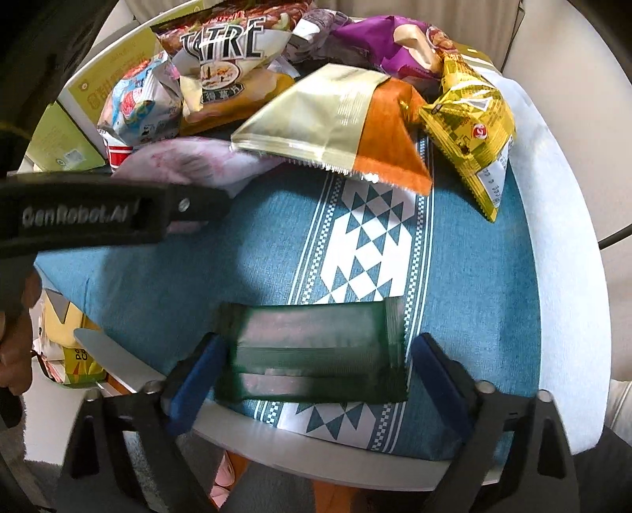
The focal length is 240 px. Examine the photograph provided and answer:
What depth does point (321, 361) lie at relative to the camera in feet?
0.317

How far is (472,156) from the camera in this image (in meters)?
0.102

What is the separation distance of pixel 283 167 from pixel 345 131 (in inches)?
2.08

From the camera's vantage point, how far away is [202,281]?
0.119 meters

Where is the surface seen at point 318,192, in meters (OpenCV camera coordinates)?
(0.001, -0.042, 0.129)

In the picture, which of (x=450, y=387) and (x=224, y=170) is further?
(x=224, y=170)

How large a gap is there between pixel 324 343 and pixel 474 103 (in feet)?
0.503

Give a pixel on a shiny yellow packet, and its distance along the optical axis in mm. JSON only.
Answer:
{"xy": [469, 122], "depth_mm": 91}

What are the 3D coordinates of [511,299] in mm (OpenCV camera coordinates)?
(104, 16, 97)

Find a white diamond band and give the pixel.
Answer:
(367,245)

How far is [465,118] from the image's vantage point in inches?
3.60

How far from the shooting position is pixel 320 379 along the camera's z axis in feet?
0.309

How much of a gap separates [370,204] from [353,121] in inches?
1.78

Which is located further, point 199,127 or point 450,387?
point 199,127

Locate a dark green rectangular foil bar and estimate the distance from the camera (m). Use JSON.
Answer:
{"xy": [316, 351], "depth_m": 0.098}

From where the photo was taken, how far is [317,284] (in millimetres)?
113

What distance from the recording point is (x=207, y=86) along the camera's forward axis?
0.356 ft

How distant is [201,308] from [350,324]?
0.075m

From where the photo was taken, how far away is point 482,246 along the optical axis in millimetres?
108

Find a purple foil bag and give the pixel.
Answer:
[379, 43]

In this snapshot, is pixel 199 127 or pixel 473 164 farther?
pixel 199 127

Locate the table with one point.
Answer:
(553, 245)
